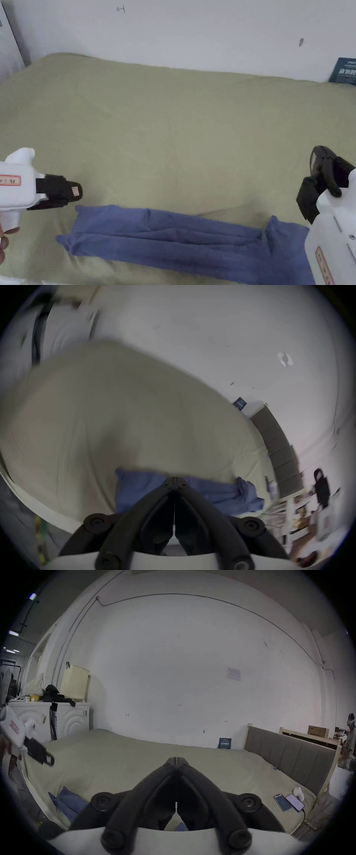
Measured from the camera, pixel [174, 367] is 74.9 cm away.
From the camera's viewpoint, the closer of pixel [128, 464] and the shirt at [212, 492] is pixel [128, 464].
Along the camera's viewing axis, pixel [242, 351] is 84.0 cm out.
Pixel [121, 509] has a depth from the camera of 16.3 cm.
